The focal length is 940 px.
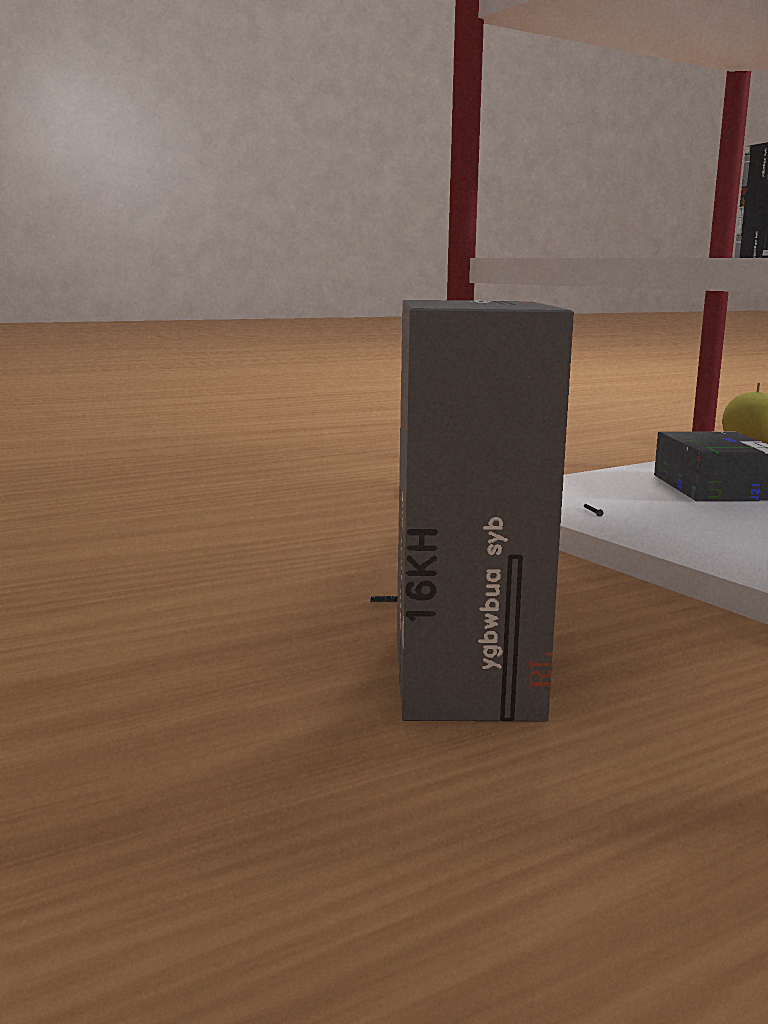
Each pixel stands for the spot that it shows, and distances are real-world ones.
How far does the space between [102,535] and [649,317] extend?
3.45 m

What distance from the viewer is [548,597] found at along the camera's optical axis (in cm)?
37.6

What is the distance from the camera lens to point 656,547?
0.58 metres

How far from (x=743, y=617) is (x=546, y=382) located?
0.765 ft

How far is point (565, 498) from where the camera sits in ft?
2.30

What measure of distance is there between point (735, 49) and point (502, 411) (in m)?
0.52

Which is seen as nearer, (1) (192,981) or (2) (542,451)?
(1) (192,981)

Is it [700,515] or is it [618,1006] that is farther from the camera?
[700,515]

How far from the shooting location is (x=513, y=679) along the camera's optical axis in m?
0.39

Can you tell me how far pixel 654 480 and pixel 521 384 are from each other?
1.455 feet

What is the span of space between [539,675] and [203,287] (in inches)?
117.92

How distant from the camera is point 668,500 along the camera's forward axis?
2.291 feet

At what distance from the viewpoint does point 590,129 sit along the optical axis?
3.84m

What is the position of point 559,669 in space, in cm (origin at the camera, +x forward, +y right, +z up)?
(44.2, 8.3, -7.4)

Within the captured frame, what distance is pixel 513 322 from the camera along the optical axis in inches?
13.73

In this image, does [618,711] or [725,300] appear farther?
[725,300]

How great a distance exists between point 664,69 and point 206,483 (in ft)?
12.75

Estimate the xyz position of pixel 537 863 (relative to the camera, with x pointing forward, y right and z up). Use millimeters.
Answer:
(298, 49, -112)

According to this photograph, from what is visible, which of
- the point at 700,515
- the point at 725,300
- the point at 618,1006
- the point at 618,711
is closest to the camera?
the point at 618,1006

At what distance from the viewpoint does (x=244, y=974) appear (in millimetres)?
250

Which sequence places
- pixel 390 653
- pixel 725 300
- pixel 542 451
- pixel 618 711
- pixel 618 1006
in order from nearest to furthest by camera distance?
pixel 618 1006 < pixel 542 451 < pixel 618 711 < pixel 390 653 < pixel 725 300

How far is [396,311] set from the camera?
357.6 centimetres

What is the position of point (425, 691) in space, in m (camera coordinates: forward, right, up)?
(0.386, 0.017, -0.074)
